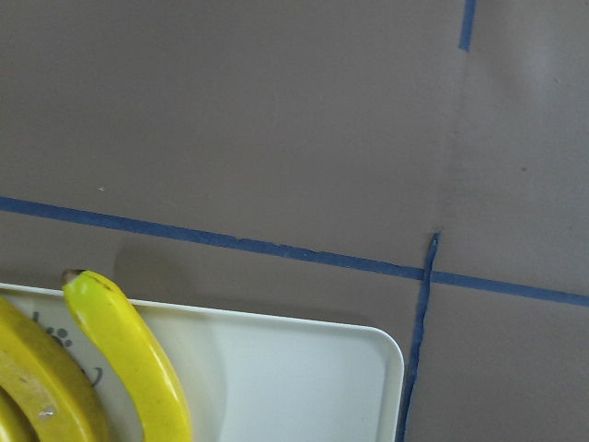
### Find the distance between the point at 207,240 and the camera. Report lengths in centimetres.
The camera is 34.0 centimetres from the point at 207,240.

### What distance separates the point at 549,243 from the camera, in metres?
The camera is 0.394 metres from the point at 549,243.

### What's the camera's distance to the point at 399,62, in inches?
The point at 399,62 sits about 14.7 inches away.

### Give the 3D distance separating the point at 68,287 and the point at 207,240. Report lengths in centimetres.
Just about 10.3 centimetres.

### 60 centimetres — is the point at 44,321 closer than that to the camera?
yep

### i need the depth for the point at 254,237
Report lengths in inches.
13.6 inches or so.

